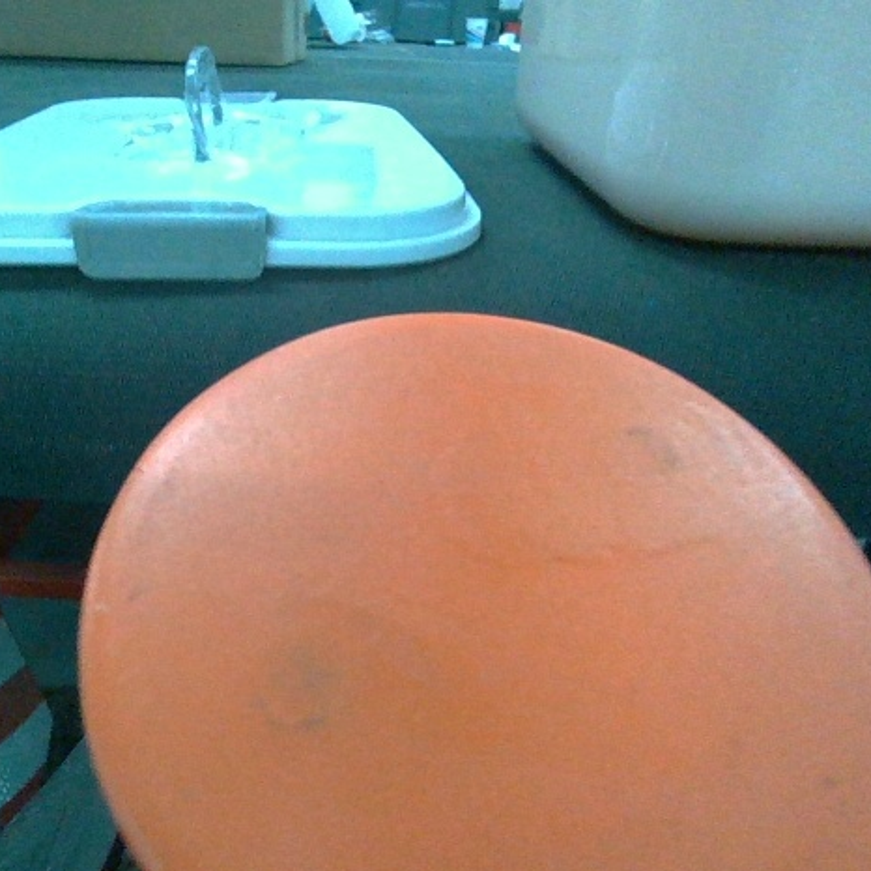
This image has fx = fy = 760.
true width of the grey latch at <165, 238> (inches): 1.1
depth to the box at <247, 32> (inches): 42.5
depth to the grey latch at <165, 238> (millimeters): 249
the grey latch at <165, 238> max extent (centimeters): 6.4
